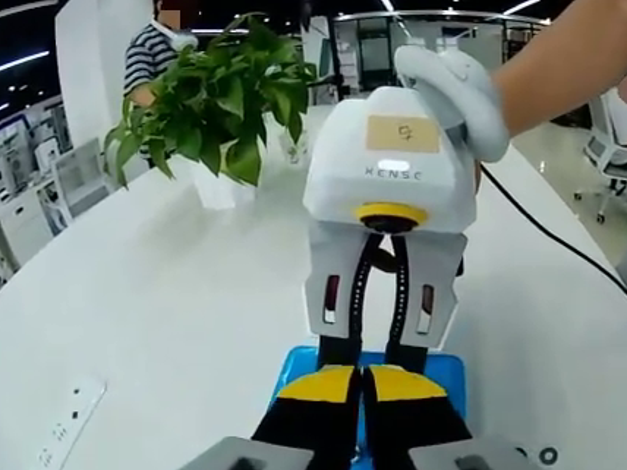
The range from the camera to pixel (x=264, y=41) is 45.4 centimetres.
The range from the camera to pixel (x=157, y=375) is 26.3 centimetres.
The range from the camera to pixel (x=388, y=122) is 10.2 centimetres.
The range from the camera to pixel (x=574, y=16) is 12.1 centimetres.
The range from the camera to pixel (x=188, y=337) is 30.6 centimetres.
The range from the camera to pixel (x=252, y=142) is 45.8 centimetres.
